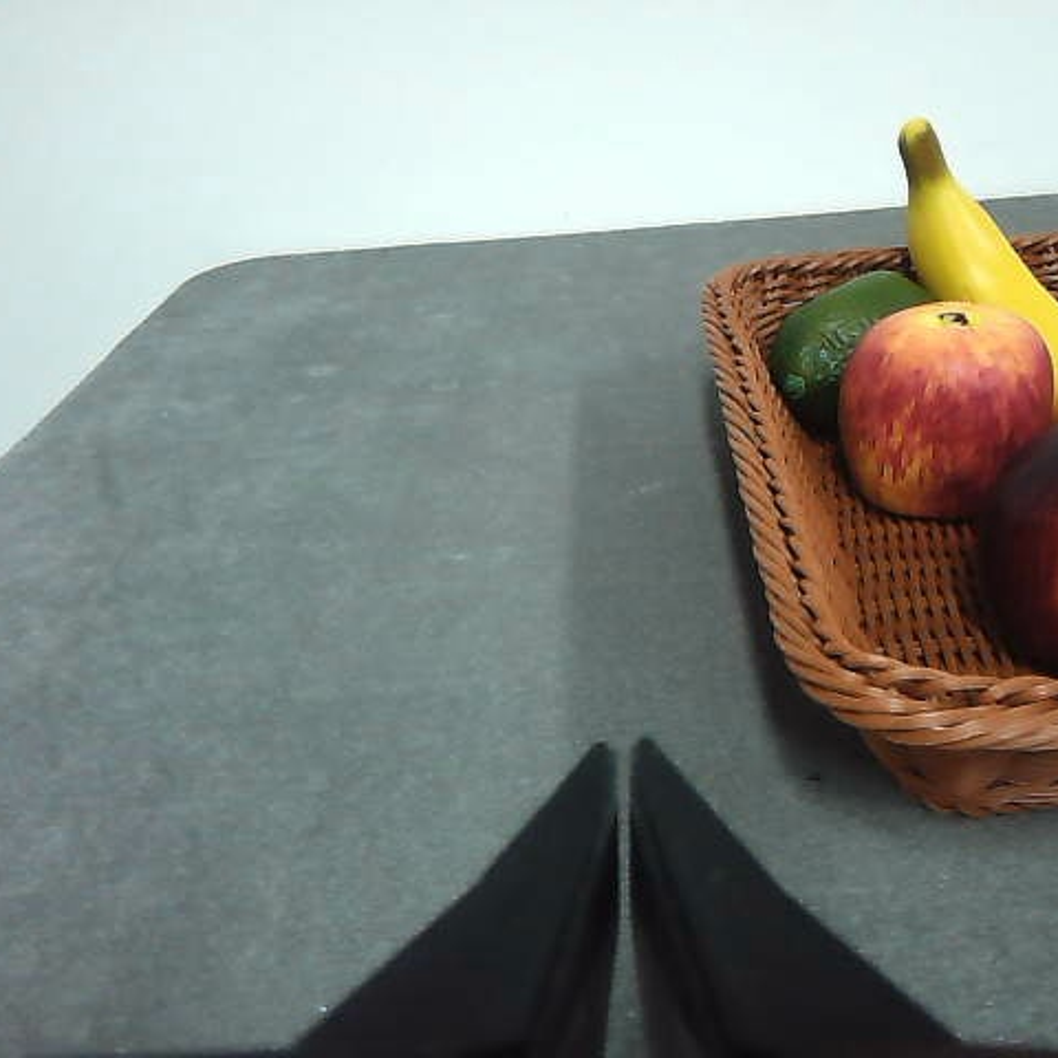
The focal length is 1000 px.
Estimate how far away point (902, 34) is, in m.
0.638
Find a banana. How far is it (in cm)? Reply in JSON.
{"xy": [964, 254], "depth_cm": 39.2}
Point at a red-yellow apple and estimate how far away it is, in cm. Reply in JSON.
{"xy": [948, 380], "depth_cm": 31.6}
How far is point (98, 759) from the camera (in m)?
0.294
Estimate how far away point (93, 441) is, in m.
0.469
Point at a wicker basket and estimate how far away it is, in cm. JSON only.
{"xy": [876, 673], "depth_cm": 21.3}
